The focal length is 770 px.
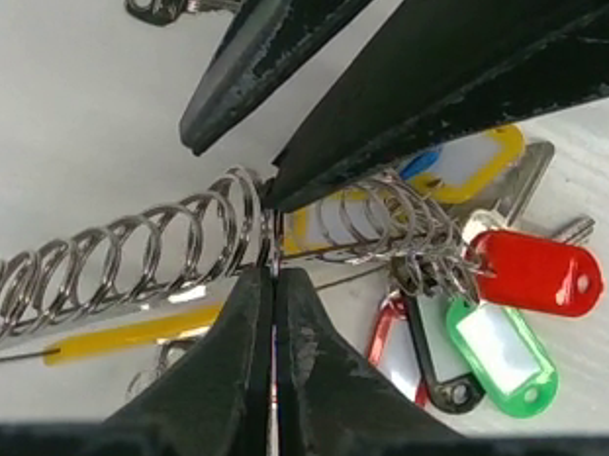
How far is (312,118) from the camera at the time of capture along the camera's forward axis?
0.14 m

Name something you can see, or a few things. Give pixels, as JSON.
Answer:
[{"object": "keyring", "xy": [271, 220]}]

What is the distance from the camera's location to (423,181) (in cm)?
24.2

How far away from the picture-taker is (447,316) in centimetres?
24.1

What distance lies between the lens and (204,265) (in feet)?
0.48

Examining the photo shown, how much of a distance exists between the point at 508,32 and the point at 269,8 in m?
0.04

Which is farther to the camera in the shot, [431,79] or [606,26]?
[431,79]

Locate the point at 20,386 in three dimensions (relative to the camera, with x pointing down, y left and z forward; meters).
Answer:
(0.053, 0.095, 0.257)

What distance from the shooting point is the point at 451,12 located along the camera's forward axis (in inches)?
4.50

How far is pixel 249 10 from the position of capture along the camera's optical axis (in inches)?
4.92

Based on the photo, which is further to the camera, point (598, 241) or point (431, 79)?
point (598, 241)

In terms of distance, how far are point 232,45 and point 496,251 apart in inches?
5.23

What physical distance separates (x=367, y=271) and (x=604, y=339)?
7.7cm

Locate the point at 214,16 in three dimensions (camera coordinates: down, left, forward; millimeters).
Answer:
(-69, 30, 247)

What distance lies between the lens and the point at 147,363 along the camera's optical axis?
25.4 cm

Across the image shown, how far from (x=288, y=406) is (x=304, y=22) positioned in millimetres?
50

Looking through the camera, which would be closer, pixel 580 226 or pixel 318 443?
pixel 318 443

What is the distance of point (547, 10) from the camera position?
9.1cm
